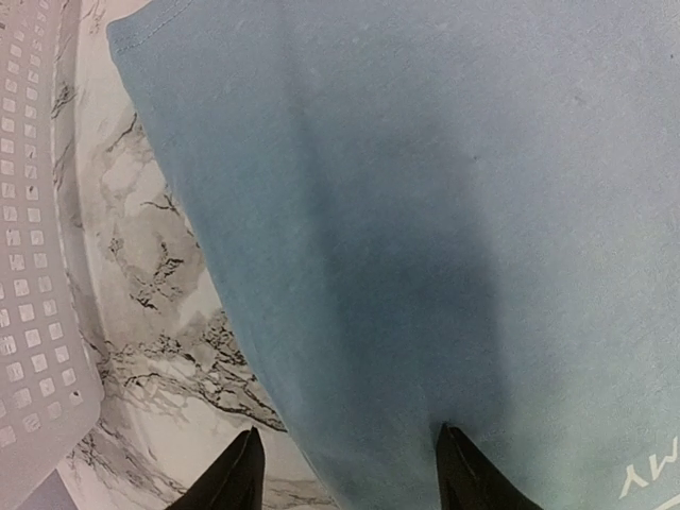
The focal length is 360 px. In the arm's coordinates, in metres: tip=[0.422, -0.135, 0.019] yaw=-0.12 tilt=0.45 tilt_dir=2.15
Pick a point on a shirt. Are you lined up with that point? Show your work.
Shirt: at (425, 211)
Spot straight below the gripper: (359, 431)
Error right in the image ≈ 0.019 m
Error up in the image ≈ 0.066 m
Image right, in the arm's axes = (cos(yaw), sin(yaw)) = (cos(-0.12), sin(-0.12)) = (0.993, -0.120)
Image up, in the arm's axes = (-sin(yaw), cos(yaw)) = (0.120, 0.993)
Move = error right * image right + error up * image up = 0.019 * (0.993, -0.120) + 0.066 * (0.120, 0.993) = (0.027, 0.063) m
Goal = tip + move = (0.422, -0.135) + (0.027, 0.063) = (0.449, -0.072) m
Distance to move = sqrt(0.027^2 + 0.063^2) = 0.069 m
Lined up (within 0.02 m)? 0.069 >= 0.02, so no
